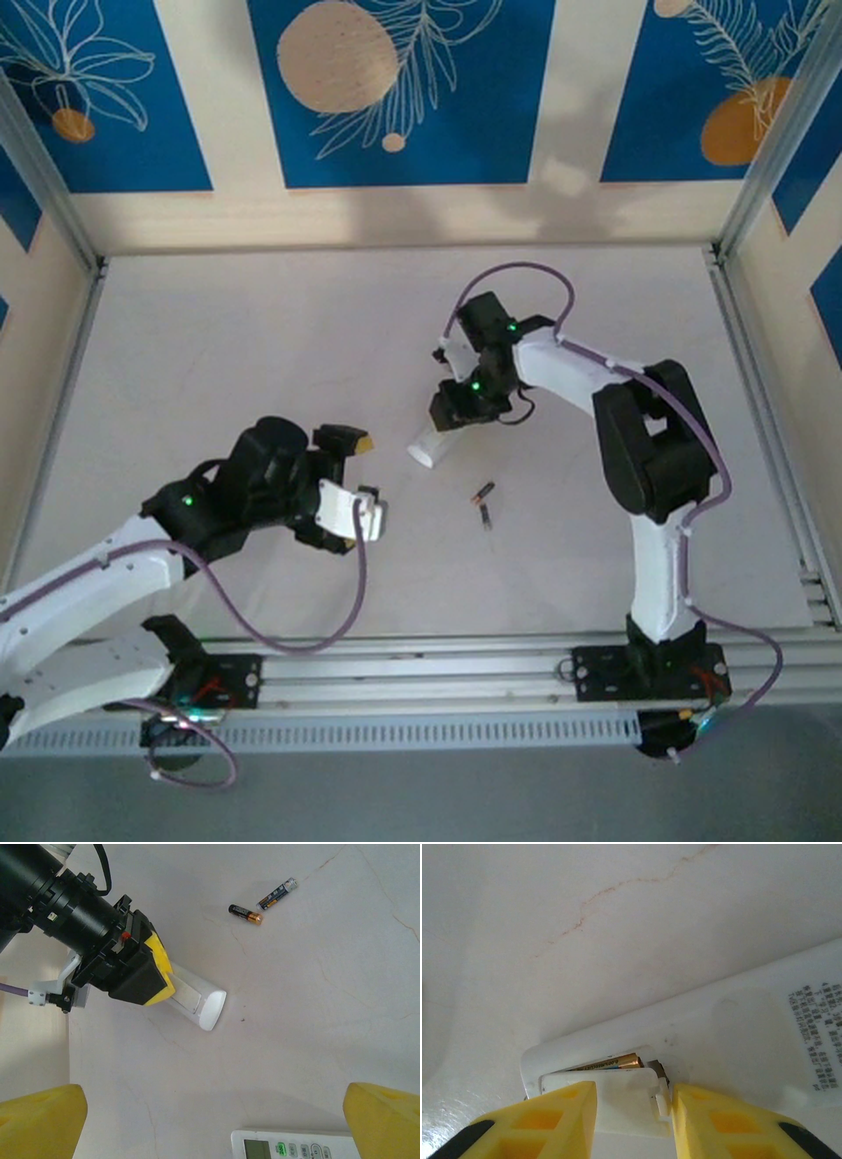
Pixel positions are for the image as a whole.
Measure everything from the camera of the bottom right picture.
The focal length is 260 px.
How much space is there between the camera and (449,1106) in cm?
19.5

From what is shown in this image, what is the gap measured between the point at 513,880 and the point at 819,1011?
140mm

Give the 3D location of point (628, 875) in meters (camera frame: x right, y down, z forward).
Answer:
(-0.001, -0.051, 0.104)

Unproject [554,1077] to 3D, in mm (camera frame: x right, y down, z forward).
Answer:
(-34, 34, 114)

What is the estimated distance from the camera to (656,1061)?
0.095 metres

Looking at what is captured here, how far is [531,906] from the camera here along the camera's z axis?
4.96 inches

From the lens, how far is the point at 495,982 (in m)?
0.147

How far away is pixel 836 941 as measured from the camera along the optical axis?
0.074m

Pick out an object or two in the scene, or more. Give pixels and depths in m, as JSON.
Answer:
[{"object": "white battery cover", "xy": [619, 1096], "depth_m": 0.096}, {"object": "white remote control", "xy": [730, 1022], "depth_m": 0.083}, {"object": "batteries", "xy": [613, 1062], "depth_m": 0.101}]

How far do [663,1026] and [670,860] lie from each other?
62mm

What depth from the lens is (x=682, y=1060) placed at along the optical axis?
92mm

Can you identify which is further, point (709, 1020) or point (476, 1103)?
point (476, 1103)

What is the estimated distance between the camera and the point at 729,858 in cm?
8.9

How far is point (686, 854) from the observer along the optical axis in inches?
3.69
